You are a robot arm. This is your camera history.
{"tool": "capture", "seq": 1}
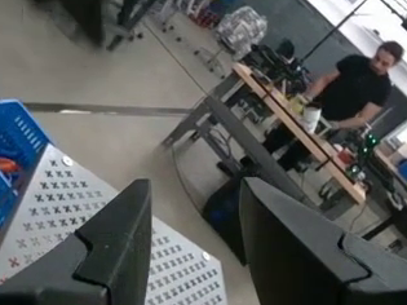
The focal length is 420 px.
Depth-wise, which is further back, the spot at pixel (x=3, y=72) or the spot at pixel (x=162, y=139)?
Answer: The spot at pixel (x=162, y=139).
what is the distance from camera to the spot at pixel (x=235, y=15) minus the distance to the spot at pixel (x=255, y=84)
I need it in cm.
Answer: 231 centimeters.
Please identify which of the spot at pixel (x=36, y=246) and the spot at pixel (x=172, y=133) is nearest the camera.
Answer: The spot at pixel (x=36, y=246).
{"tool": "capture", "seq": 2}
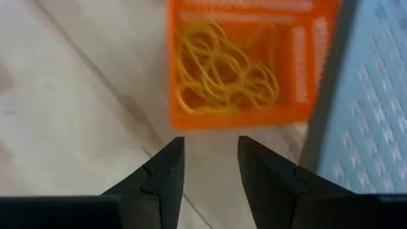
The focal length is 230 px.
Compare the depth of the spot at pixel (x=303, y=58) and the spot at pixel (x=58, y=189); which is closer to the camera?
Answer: The spot at pixel (x=58, y=189).
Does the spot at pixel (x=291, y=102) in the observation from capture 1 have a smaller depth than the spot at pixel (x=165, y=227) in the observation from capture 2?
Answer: Nope.
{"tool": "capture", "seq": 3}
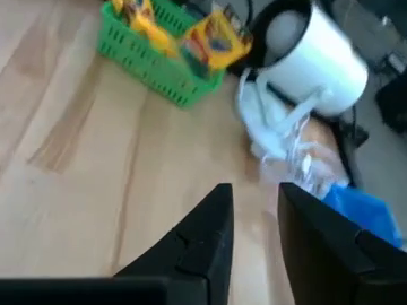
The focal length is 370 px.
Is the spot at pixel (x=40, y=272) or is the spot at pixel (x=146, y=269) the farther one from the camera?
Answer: The spot at pixel (x=40, y=272).
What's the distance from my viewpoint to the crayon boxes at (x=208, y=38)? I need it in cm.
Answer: 46 centimeters.
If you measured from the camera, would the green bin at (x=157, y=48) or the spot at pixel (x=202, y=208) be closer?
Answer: The spot at pixel (x=202, y=208).
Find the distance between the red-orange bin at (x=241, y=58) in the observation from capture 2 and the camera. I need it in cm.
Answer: 24 centimeters.
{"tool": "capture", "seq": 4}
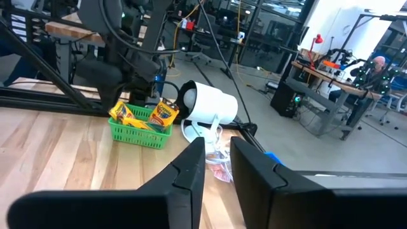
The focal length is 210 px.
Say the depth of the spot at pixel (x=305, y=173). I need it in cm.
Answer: 225 centimeters.
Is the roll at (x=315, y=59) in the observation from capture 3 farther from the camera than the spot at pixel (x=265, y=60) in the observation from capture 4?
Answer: Nope.
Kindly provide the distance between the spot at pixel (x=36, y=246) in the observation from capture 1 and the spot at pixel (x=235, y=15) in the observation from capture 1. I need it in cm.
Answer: 532 centimeters.
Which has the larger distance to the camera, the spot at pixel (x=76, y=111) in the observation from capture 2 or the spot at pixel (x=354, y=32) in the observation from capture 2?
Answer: The spot at pixel (x=76, y=111) in the observation from capture 2.
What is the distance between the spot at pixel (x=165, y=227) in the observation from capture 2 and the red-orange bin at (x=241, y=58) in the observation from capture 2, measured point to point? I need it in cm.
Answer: 20 centimeters.
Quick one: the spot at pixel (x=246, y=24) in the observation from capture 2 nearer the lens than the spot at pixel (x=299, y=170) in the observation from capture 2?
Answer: Nope.
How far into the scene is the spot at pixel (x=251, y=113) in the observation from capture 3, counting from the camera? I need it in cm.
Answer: 52 centimeters.
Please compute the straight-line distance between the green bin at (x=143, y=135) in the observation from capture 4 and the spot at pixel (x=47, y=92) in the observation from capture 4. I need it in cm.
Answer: 33 centimeters.
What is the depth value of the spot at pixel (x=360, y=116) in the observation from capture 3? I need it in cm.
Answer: 311 centimeters.
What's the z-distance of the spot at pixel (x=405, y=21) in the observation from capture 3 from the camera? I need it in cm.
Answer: 459 centimeters.
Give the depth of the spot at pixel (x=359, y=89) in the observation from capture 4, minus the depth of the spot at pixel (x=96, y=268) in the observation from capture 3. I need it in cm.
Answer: 259 centimeters.
